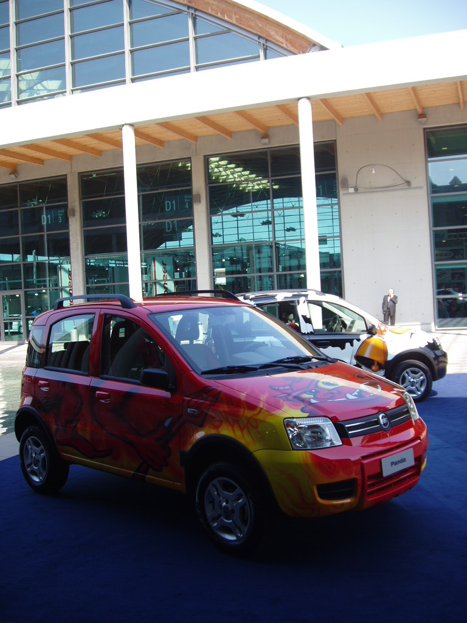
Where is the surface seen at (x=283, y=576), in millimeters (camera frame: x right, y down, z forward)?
(305, 1609, 3865)

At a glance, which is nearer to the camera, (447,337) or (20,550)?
(20,550)

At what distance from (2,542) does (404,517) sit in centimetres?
302

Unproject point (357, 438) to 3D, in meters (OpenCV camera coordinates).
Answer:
(0.78, 0.80, 4.00)

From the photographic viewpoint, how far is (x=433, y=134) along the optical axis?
844 inches

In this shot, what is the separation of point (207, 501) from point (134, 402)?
3.19 feet

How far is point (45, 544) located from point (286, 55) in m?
21.4

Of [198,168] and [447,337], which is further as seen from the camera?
[198,168]

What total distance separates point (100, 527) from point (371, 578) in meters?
2.24

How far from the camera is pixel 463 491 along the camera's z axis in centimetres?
532

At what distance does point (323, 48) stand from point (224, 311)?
65.1ft

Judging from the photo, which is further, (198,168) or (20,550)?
(198,168)

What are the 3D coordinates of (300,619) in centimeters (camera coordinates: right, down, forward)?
(35, 162, 334)

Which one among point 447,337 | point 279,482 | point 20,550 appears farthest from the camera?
point 447,337

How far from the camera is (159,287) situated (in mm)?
24766

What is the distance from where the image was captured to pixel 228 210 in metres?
23.8

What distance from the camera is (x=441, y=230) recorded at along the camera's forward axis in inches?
843

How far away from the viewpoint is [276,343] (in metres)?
5.32

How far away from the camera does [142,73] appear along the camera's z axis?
24.7 metres

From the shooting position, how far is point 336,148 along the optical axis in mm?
22297

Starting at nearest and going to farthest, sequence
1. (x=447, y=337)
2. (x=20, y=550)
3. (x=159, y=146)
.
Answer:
(x=20, y=550) < (x=447, y=337) < (x=159, y=146)

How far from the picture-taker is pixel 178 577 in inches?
155

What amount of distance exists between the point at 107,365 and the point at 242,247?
18.7 metres
